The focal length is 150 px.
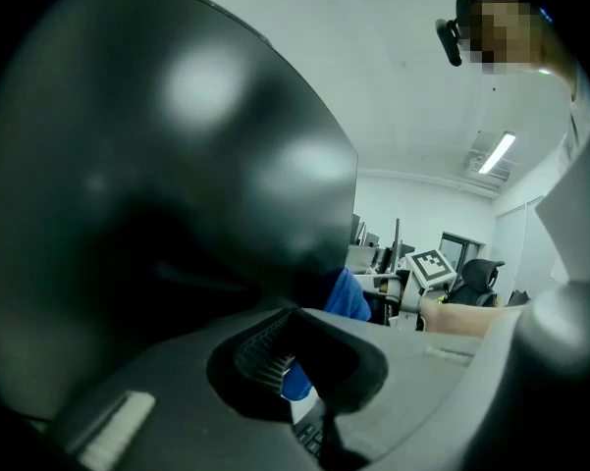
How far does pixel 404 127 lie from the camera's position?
2.134m

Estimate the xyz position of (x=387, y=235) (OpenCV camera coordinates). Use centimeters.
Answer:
(213.8, -1.1, 314.8)

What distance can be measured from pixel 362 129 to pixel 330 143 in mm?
3587

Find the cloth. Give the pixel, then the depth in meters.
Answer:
(347, 295), 0.187 meters

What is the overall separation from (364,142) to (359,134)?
27.9 cm

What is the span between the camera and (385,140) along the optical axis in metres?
2.721

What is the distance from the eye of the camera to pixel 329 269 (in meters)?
0.199

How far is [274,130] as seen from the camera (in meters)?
0.103

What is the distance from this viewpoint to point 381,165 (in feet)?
11.534

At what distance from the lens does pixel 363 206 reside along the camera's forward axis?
11.581 ft

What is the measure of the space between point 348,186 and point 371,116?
330.9cm

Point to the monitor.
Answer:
(151, 180)

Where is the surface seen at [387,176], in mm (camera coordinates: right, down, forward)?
(2274, -1455, 3196)

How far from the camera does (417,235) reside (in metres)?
2.798

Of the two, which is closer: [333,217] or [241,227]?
[241,227]

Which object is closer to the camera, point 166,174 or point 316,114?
point 166,174

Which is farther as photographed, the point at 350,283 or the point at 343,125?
the point at 343,125

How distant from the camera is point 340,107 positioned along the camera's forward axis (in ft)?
7.408

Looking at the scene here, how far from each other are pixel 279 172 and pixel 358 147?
4.144 meters
